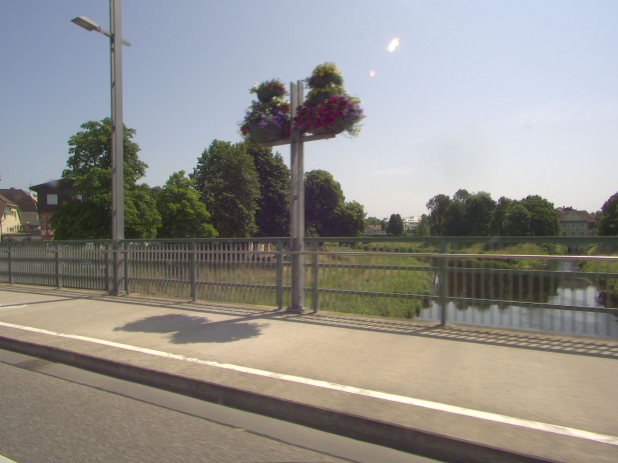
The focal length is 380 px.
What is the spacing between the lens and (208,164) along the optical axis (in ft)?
164

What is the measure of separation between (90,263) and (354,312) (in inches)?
888

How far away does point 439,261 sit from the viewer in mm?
5700

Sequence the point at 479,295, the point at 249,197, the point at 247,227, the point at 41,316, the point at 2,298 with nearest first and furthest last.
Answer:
1. the point at 479,295
2. the point at 41,316
3. the point at 2,298
4. the point at 249,197
5. the point at 247,227

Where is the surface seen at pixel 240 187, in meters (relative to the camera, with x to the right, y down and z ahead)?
(-9.07, -5.47, 49.07)

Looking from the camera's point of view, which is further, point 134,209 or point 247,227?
point 247,227

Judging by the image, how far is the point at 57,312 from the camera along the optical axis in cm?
689

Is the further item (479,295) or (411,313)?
(411,313)

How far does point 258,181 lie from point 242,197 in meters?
6.68

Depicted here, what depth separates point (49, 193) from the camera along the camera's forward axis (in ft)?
167

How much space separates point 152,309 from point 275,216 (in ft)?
155

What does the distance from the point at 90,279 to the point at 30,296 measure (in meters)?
1.34

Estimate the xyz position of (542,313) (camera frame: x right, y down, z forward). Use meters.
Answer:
(3.07, 1.04, 5.17)

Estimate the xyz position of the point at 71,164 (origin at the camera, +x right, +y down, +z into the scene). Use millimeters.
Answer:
(-21888, -5901, 33739)

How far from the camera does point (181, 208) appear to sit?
39918 millimetres

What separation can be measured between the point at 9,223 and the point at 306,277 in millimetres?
69559

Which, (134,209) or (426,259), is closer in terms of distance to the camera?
(426,259)

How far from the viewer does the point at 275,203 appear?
55.5 metres

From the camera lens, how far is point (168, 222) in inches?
1582

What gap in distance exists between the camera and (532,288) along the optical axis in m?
5.23

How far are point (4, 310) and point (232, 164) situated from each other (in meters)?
42.7

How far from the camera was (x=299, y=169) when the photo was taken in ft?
22.2

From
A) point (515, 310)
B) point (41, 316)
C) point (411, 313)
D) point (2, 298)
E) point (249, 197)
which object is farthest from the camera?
point (249, 197)
